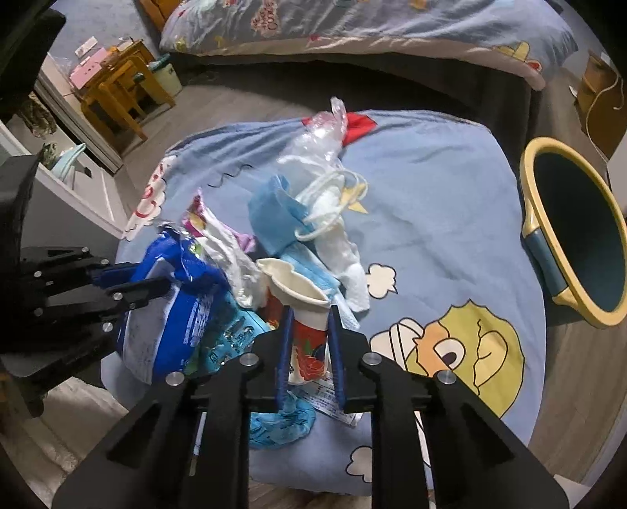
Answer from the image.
How much farther from the camera is the spot at pixel [152, 140] than the spot at pixel [130, 293]?
Options: 0.726 m | 0.159 m | 0.340 m | 1.551 m
0.726 m
Which one is deeper in the image, the spot at pixel [193, 271] or the squashed red-and-white paper cup @ [310, 345]?
Options: the squashed red-and-white paper cup @ [310, 345] | the spot at pixel [193, 271]
the spot at pixel [193, 271]
Depth reading at the teal crumpled glove @ [282, 423]?
Options: 0.272 m | 0.136 m
0.136 m
What's the depth to the spot at pixel [432, 173]?
Options: 0.396 m | 1.291 m | 0.219 m | 0.715 m
0.219 m
What's the z-distance of the spot at pixel [223, 128] from the camera?
Options: 0.038 m | 0.303 m | 0.152 m | 0.076 m
0.303 m
If I drew a straight line from the teal crumpled glove @ [282, 423] to the squashed red-and-white paper cup @ [310, 345], how long would it be?
Options: 0.071 m | 0.021 m | 0.039 m | 0.129 m
0.071 m
Find the depth of the spot at pixel [319, 165].
Options: 0.122 m | 0.196 m
0.196 m
Estimate how far from the lens the spot at pixel [193, 347] is.
Options: 0.163 m | 0.322 m | 0.042 m | 0.082 m
0.163 m
